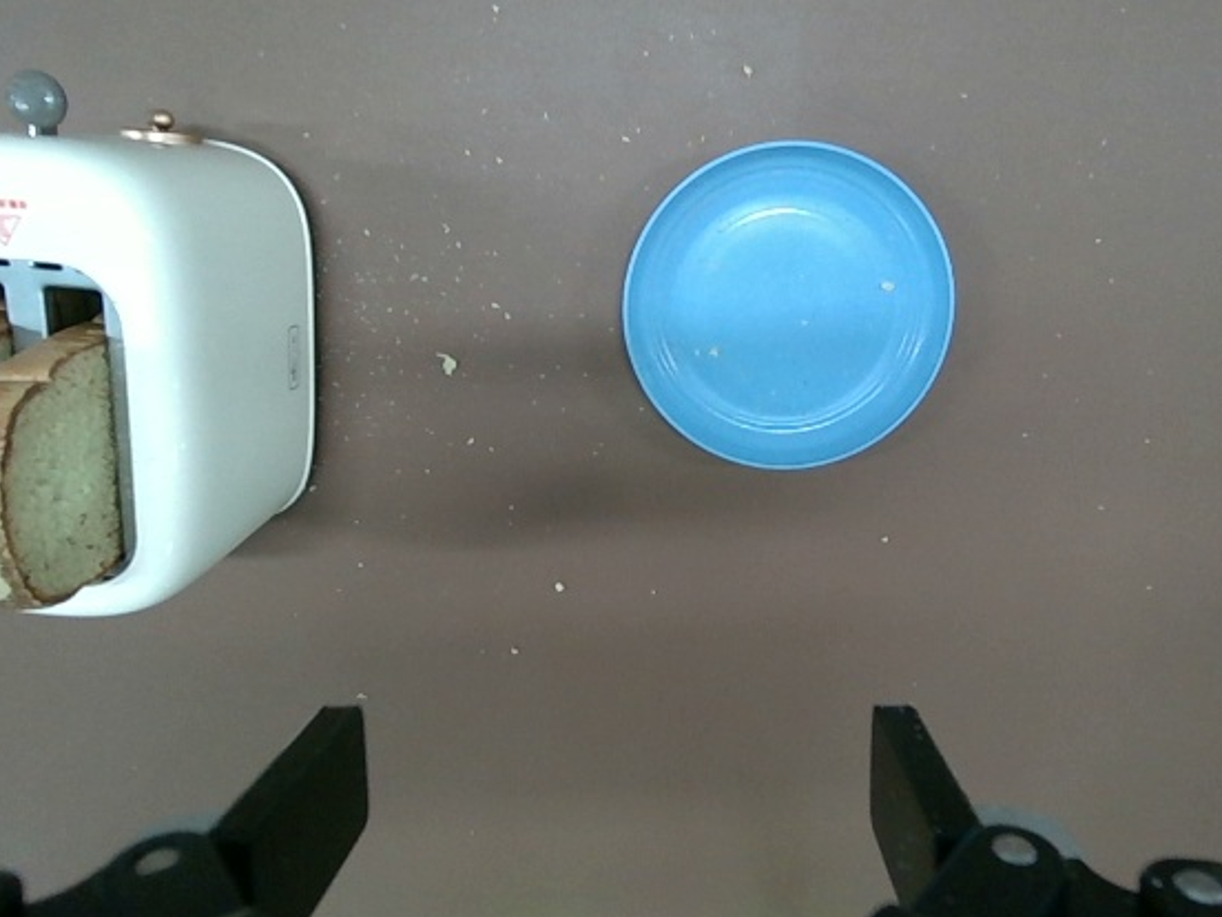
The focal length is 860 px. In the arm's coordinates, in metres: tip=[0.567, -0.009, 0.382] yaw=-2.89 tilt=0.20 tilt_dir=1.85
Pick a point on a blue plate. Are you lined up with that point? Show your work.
Blue plate: at (789, 284)
Spot straight below the gripper: (654, 328)
Gap right in the image ≈ 0.083 m
Gap up in the image ≈ 0.024 m
Image right, in the arm's axes = (cos(yaw), sin(yaw)) = (cos(-2.89), sin(-2.89)) = (-0.969, -0.249)
Image up, in the arm's axes = (-sin(yaw), cos(yaw)) = (0.249, -0.969)
Move = gap right × image right + gap up × image up = 0.083 × (-0.969, -0.249) + 0.024 × (0.249, -0.969) = (-0.074, -0.044) m
Goal = tip + move = (0.567, -0.009) + (-0.074, -0.044) = (0.493, -0.053) m
Length of the move = √((-0.074)² + (-0.044)²) = 0.086 m
Lined up (within 0.02 m)? 0.086 ≥ 0.02, so no
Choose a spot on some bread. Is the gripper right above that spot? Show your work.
Bread: at (40, 517)
Spot straight below the gripper: (654, 328)
Gap right in the image ≈ -0.243 m
Gap up in the image ≈ -0.029 m
Image right, in the arm's axes = (cos(yaw), sin(yaw)) = (cos(-2.89), sin(-2.89)) = (-0.969, -0.249)
Image up, in the arm's axes = (-sin(yaw), cos(yaw)) = (0.249, -0.969)
Move = gap right × image right + gap up × image up = -0.243 × (-0.969, -0.249) + (-0.029) × (0.249, -0.969) = (0.228, 0.089) m
Goal = tip + move = (0.567, -0.009) + (0.228, 0.089) = (0.795, 0.080) m
Length of the move = √(0.228² + 0.089²) = 0.245 m
Lined up (within 0.02 m)? 0.245 ≥ 0.02, so no
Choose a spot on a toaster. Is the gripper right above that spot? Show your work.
Toaster: at (164, 229)
Spot straight below the gripper: (654, 328)
Gap right in the image ≈ -0.210 m
Gap up in the image ≈ 0.078 m
Image right, in the arm's axes = (cos(yaw), sin(yaw)) = (cos(-2.89), sin(-2.89)) = (-0.969, -0.249)
Image up, in the arm's axes = (-sin(yaw), cos(yaw)) = (0.249, -0.969)
Move = gap right × image right + gap up × image up = -0.210 × (-0.969, -0.249) + 0.078 × (0.249, -0.969) = (0.223, -0.023) m
Goal = tip + move = (0.567, -0.009) + (0.223, -0.023) = (0.790, -0.032) m
Length of the move = √(0.223² + (-0.023)²) = 0.224 m
Lined up (within 0.02 m)? 0.224 ≥ 0.02, so no
